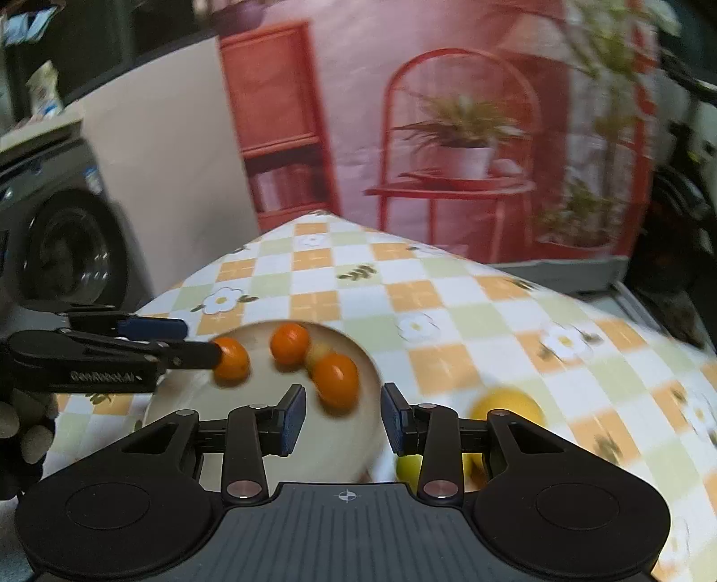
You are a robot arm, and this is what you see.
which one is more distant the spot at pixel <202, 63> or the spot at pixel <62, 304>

spot at pixel <202, 63>

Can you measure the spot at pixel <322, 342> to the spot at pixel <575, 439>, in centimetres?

23.0

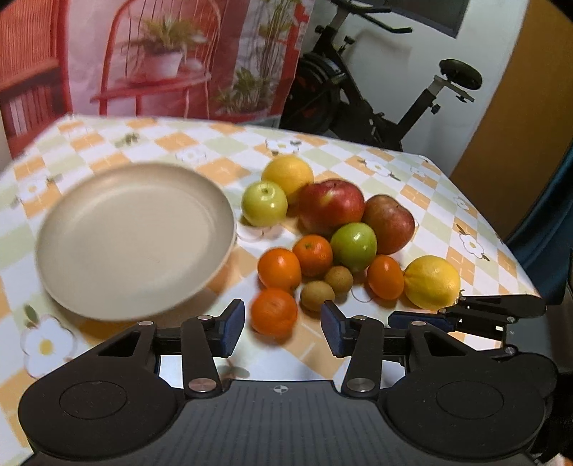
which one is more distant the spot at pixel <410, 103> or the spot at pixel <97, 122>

spot at pixel <410, 103>

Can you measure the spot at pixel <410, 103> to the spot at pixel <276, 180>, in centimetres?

132.5

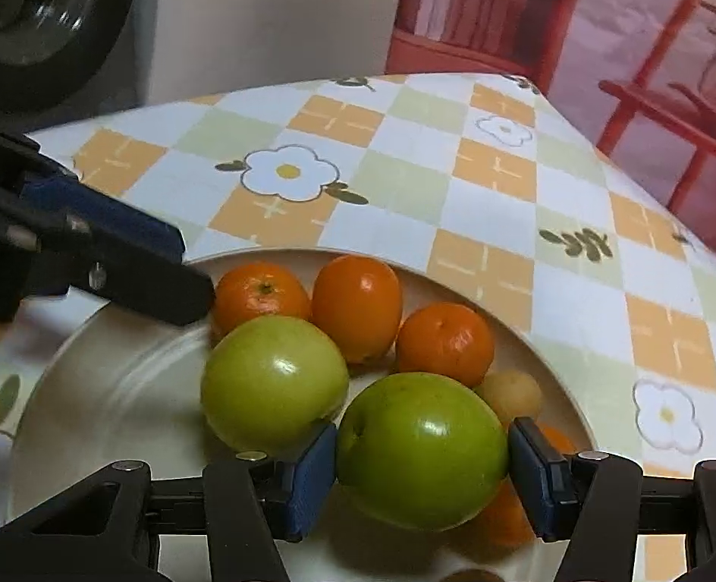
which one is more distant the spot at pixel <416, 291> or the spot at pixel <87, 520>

spot at pixel <416, 291>

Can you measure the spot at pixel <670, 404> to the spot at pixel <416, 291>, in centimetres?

13.4

